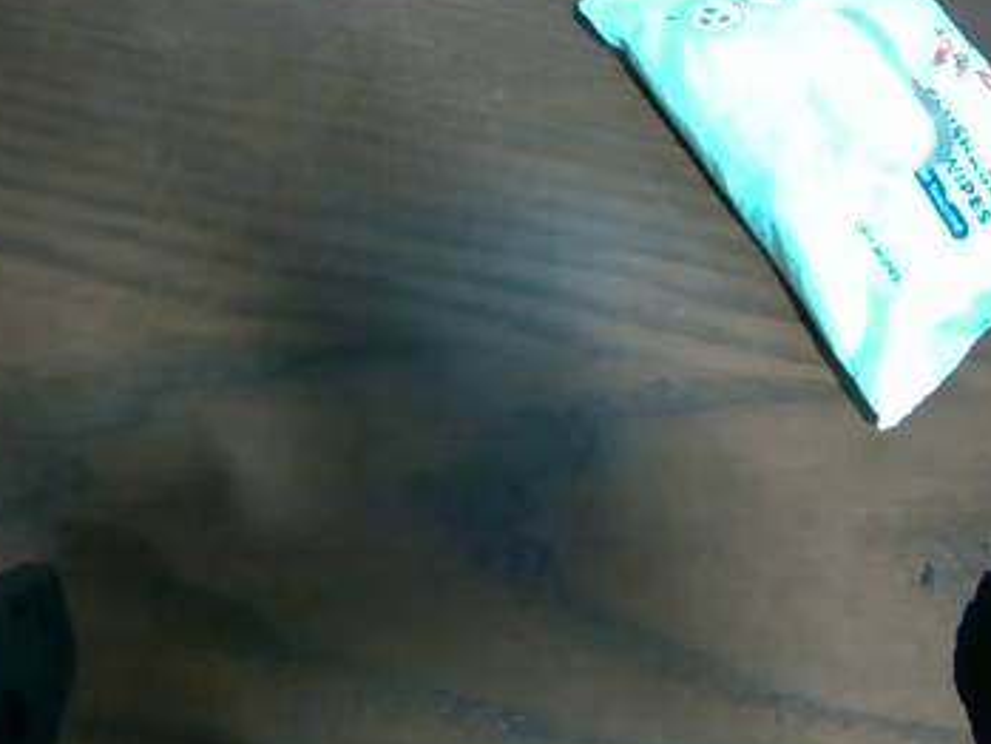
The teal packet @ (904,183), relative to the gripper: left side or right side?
right
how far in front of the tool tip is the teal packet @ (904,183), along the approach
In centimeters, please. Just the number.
12.4
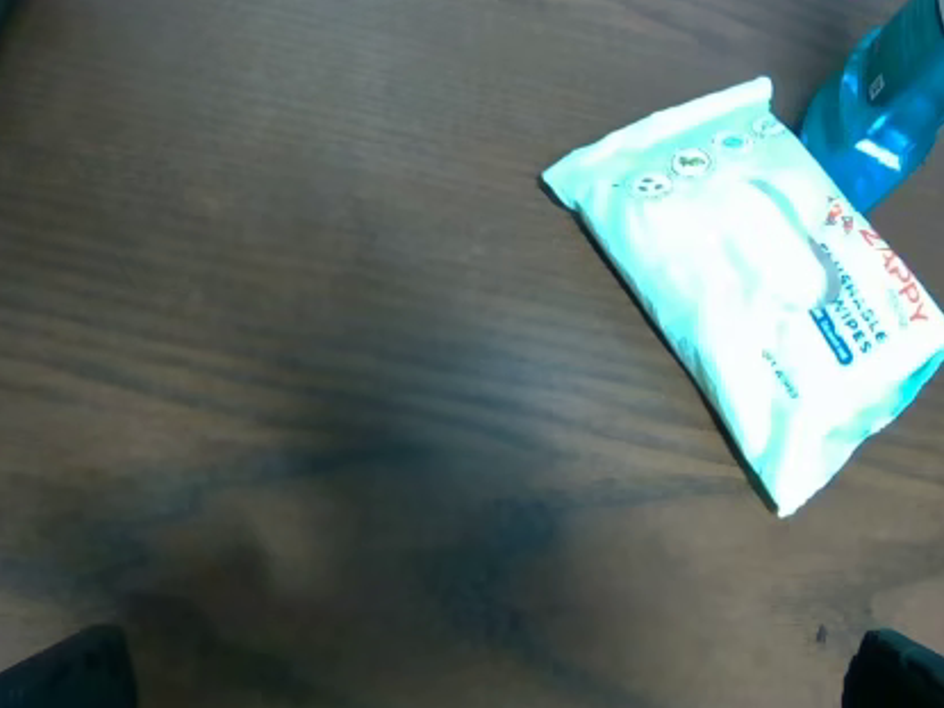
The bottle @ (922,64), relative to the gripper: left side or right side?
right
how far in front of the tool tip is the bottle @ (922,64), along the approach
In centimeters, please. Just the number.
17.4
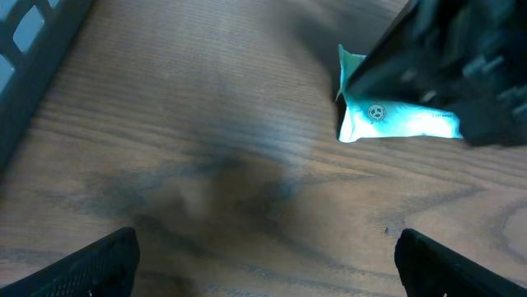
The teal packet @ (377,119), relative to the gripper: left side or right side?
right
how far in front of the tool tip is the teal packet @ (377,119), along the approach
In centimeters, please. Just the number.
12.7
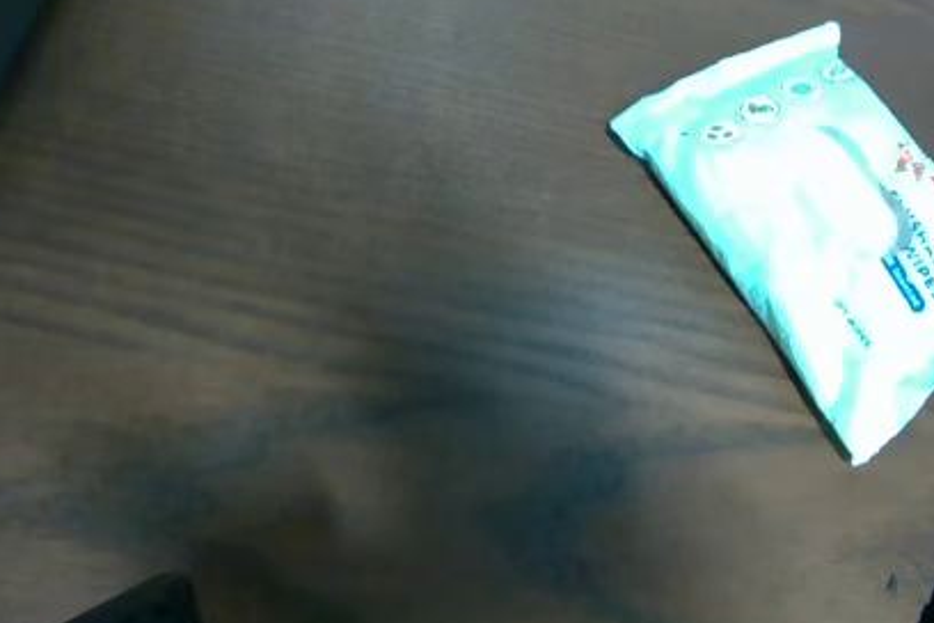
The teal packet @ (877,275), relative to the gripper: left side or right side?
right
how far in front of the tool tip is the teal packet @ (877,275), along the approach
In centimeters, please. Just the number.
12.3
